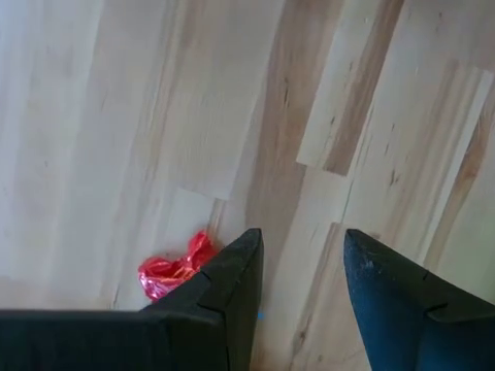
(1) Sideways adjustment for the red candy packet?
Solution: 9.5cm left
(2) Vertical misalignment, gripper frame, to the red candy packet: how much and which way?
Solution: 10.3cm down
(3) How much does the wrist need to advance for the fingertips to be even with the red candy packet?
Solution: around 13.7cm
